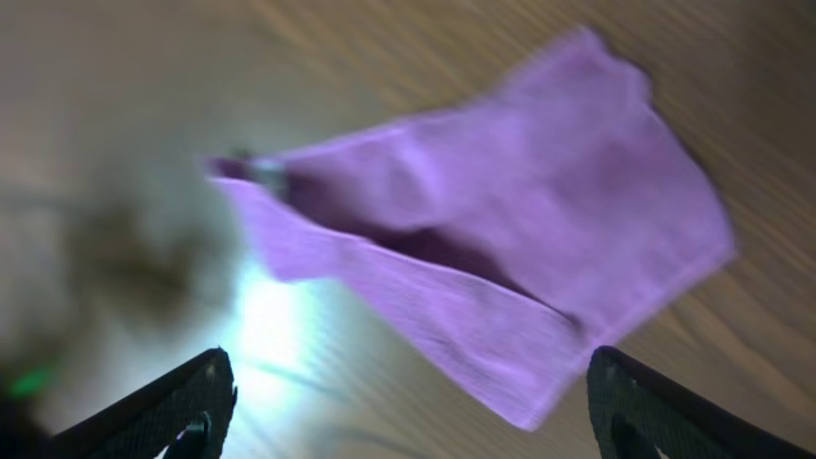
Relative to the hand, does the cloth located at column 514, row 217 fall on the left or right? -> right
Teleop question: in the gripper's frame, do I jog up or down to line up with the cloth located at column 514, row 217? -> down
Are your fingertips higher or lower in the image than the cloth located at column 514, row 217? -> lower
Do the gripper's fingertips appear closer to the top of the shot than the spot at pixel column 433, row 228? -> no
